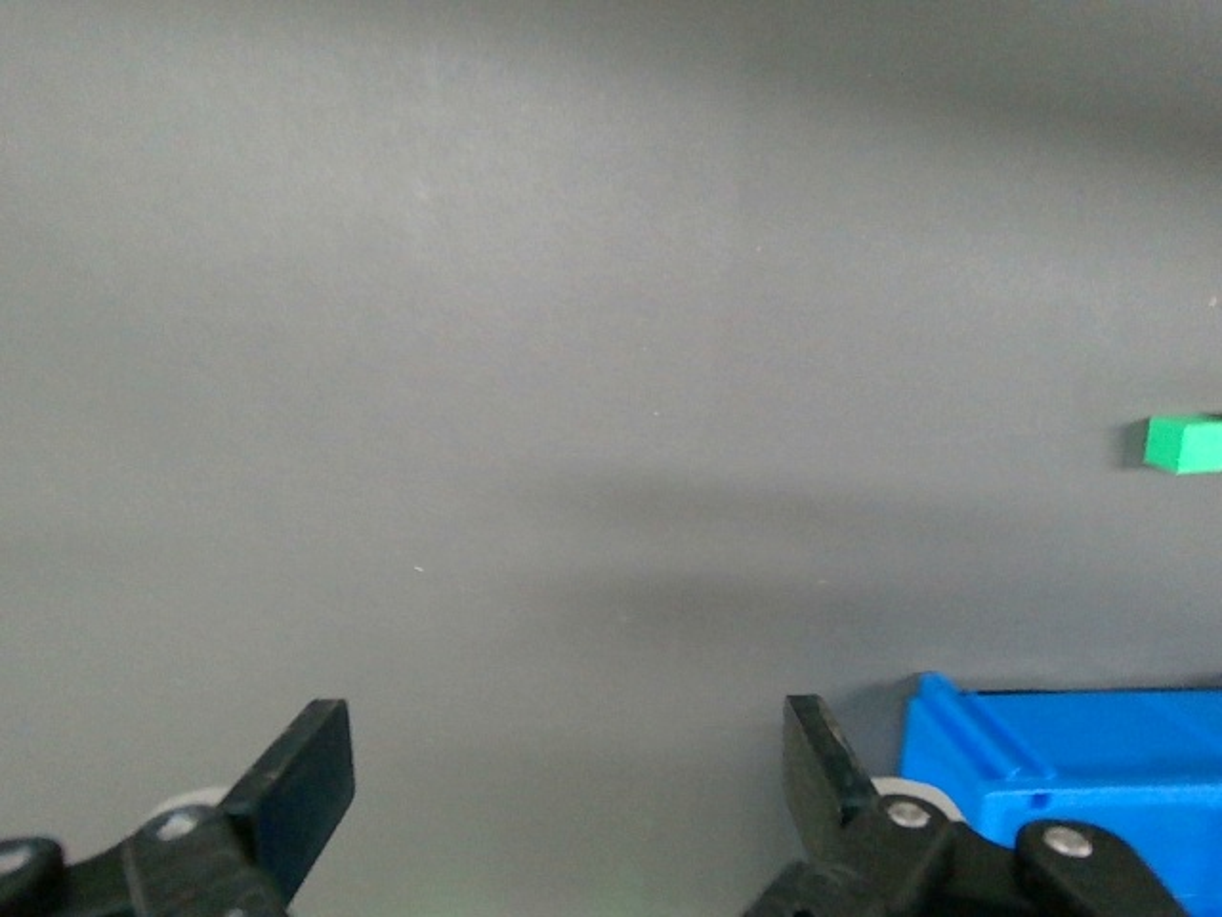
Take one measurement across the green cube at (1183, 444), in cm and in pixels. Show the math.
Real size ≈ 4.0 cm
Endpoints: (1183, 417), (1183, 472)
Size in pixels = 472 - 417 = 55 px
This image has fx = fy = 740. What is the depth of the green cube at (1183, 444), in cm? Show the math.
Distance from the camera = focal length × real size / size in pixels = 740 × 4.0 / 55 = 53.8 cm
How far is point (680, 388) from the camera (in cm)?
53.0
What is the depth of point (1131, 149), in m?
0.508
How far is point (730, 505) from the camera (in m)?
0.552
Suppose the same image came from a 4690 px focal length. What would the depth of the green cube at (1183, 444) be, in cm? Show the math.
Distance from the camera = focal length × real size / size in pixels = 4690 × 4.0 / 55 = 341.1 cm
